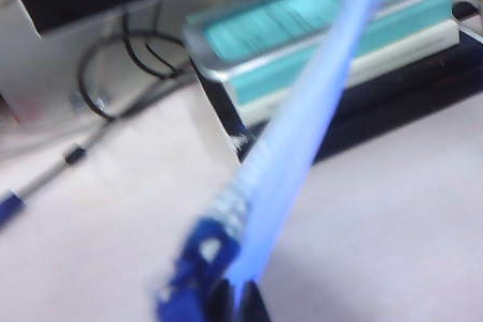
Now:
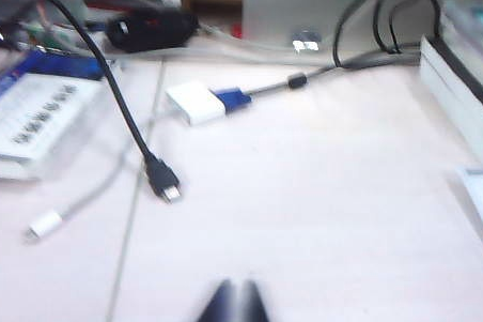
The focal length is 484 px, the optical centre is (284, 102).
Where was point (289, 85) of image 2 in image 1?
[67, 163]
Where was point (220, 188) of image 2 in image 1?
out of view
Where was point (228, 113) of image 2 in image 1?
[0, 230]
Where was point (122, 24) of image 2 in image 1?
out of view
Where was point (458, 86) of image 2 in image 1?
[212, 106]
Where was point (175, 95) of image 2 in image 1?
out of view
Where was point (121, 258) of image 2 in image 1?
out of view
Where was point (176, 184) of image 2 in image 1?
out of view
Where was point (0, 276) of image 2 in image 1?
out of view
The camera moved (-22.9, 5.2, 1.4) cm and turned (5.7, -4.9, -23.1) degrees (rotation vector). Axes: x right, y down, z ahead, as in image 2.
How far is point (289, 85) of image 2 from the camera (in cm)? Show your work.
Match in image 1: (67, 163)
Lens distortion: small
Without the rotation = (67, 163) rotated by (-5.7, 4.9, 23.1) degrees = (97, 128)
Parallax in x = 97 − 289 = -192 px
Pixels from centre = 97 − 284 = -187 px
Depth = (focal length × move right − pixels from centre × move ahead) / parallax = (484 × (-22.9) − (-187) × 1.4) / (-192) = (-11083.6 − (-261.8)) / (-192) = -10821.8 / (-192) = 56.4 cm
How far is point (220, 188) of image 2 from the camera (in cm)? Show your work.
Match in image 1: out of view, so can't triangulate
Depth by eye ≈ 41.1 cm
